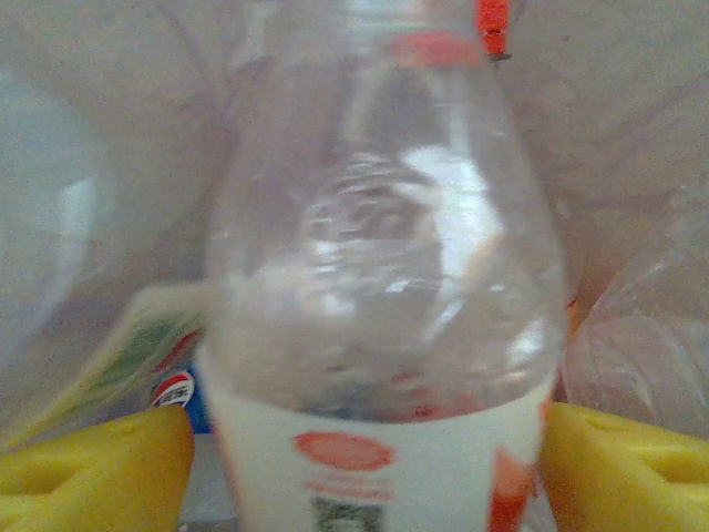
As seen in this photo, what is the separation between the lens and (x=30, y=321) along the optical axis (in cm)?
26.2

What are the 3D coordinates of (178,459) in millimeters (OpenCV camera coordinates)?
(-36, 40, 89)

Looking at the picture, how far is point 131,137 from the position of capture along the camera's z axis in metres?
0.28

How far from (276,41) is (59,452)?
272 millimetres

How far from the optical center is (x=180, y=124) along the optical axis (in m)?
0.28

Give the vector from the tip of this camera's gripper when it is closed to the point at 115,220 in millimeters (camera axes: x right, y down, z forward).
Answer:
(-150, -63, 175)

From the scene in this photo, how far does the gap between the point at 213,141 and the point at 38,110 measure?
11.7 centimetres

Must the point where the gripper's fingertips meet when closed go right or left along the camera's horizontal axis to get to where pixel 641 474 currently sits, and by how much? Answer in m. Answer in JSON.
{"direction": "right", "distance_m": 0.040}

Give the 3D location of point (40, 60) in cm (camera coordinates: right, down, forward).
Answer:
(-20.7, -13.5, 28.3)

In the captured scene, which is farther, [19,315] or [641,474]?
[19,315]

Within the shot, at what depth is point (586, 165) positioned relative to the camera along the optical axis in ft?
0.89

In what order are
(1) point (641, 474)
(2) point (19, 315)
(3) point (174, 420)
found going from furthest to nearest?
(2) point (19, 315)
(3) point (174, 420)
(1) point (641, 474)

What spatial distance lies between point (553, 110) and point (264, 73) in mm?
187

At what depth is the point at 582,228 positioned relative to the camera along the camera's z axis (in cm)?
26.7

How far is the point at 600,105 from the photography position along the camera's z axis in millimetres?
258

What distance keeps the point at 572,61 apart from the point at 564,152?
55 millimetres

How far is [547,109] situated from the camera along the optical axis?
0.28 meters

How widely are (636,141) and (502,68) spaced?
9.2 cm

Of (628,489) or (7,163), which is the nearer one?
(628,489)

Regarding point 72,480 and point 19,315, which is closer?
point 72,480

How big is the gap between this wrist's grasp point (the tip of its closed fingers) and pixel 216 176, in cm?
21.8

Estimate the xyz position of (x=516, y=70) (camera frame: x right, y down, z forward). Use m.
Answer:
(0.104, -0.126, 0.279)

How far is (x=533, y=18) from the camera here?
282 millimetres

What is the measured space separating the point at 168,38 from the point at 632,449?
32.8cm

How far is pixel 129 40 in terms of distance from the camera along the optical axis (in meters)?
0.29

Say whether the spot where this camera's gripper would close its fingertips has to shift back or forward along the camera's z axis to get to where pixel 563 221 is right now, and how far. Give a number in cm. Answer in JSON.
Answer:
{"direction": "forward", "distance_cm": 17.4}

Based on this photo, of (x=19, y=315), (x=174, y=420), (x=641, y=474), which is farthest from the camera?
(x=19, y=315)
